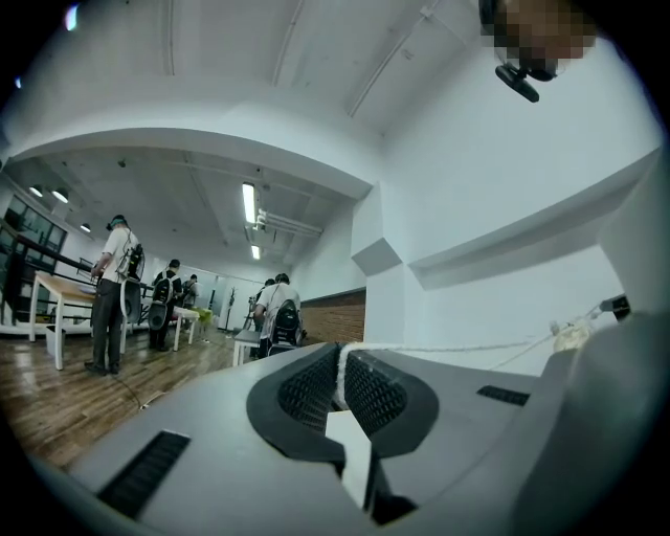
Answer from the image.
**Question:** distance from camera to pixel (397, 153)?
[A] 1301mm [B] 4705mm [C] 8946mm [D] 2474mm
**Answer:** A

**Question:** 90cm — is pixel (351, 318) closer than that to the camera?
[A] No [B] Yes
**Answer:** A

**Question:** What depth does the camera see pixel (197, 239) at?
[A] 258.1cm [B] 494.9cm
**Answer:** B

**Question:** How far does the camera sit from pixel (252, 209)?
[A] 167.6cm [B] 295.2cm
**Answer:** B

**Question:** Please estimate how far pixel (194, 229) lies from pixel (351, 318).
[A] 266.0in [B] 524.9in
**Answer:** A

